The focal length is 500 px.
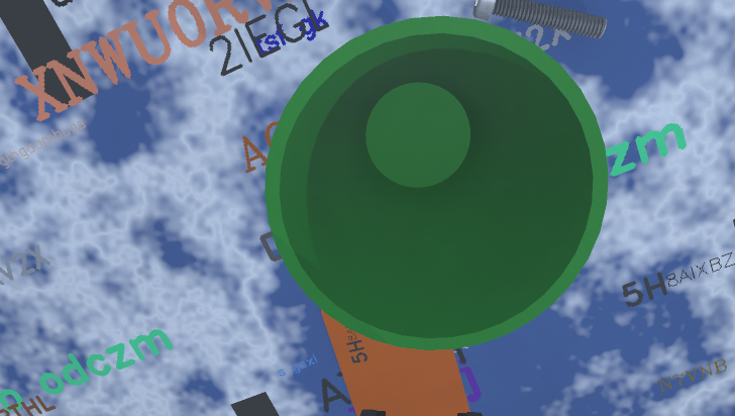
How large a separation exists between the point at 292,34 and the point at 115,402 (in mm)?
196

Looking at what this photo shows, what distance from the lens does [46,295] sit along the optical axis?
0.772ft

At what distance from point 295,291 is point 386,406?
0.239ft

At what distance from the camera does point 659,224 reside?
207 millimetres

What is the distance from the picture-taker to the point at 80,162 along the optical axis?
21.7 centimetres

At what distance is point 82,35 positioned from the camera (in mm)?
203

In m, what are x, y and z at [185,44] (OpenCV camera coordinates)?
(-0.072, -0.065, 0.202)

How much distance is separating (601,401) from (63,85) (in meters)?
0.277

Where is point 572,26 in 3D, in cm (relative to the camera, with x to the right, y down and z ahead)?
(7.6, -6.7, 18.2)

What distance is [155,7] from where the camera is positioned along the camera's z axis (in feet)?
0.652

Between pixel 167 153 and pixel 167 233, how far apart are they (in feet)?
0.117

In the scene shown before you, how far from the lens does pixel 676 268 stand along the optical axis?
8.34 inches

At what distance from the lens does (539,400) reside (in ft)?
0.765

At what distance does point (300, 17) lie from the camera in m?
0.196
